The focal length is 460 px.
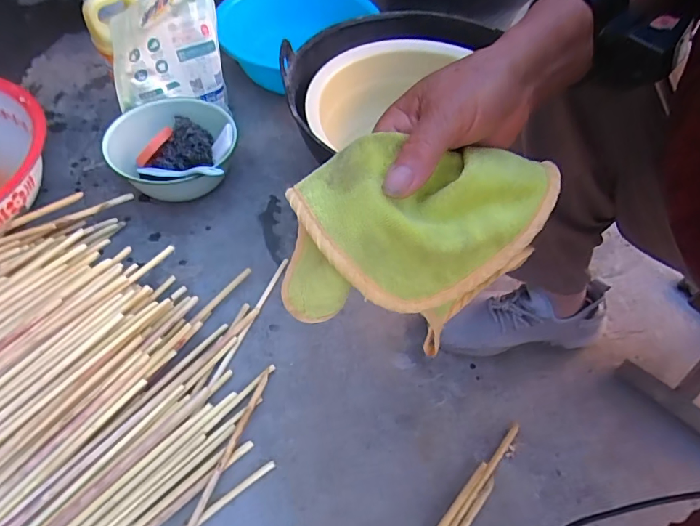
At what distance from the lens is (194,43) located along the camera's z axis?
2.430 feet

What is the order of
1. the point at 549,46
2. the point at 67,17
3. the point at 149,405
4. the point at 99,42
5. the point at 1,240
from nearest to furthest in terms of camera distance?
1. the point at 549,46
2. the point at 149,405
3. the point at 1,240
4. the point at 99,42
5. the point at 67,17

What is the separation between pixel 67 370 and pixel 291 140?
531mm

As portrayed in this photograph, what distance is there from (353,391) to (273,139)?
49.7 centimetres

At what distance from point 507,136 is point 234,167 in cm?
61.4

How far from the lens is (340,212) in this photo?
0.24 m

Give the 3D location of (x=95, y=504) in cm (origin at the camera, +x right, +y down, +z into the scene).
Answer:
(-27.3, 25.9, 49.0)

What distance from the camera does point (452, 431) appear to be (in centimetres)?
57.4

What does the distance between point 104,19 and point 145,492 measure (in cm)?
67.6

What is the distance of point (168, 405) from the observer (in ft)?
1.81

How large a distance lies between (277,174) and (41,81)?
0.52 meters

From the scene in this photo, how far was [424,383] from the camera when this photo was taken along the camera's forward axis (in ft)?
1.98

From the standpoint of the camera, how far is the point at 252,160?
815 millimetres

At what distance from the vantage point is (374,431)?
56.8 centimetres

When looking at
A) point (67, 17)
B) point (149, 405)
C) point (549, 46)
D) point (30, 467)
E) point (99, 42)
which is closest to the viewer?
point (549, 46)

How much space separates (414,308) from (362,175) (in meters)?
0.08

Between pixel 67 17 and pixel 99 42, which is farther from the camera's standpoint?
pixel 67 17

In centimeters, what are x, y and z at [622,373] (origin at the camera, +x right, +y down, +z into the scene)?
(36.7, 14.9, 61.6)

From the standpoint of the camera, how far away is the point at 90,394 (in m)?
0.52

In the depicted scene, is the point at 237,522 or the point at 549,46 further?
the point at 237,522

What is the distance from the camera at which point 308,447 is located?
555 mm

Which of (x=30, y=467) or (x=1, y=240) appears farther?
(x=1, y=240)

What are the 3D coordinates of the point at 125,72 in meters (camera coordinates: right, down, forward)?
(-0.342, -0.291, 0.700)
